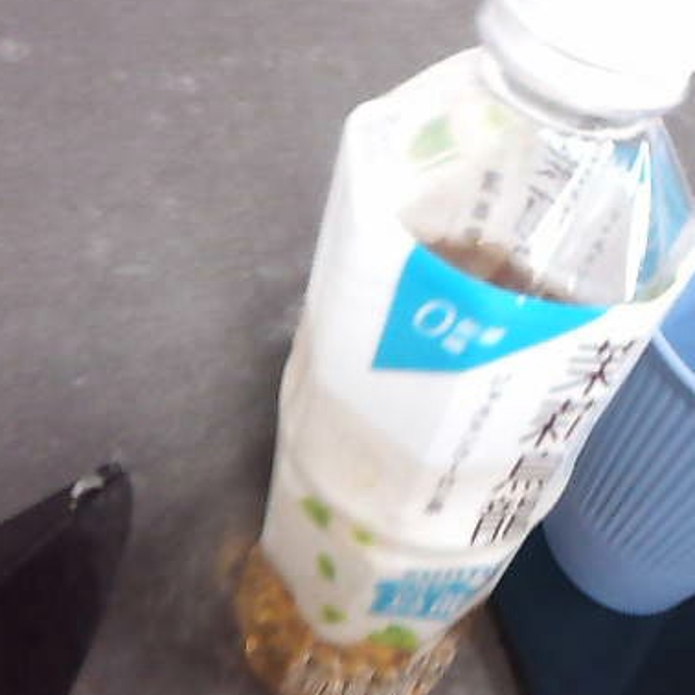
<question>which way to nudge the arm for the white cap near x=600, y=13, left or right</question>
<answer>right</answer>
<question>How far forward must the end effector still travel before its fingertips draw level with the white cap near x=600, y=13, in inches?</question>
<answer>0.4</answer>
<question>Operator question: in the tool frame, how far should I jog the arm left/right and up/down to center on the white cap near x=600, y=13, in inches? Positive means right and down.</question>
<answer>0.8, -2.6</answer>
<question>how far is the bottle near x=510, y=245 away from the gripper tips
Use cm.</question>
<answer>3.6</answer>
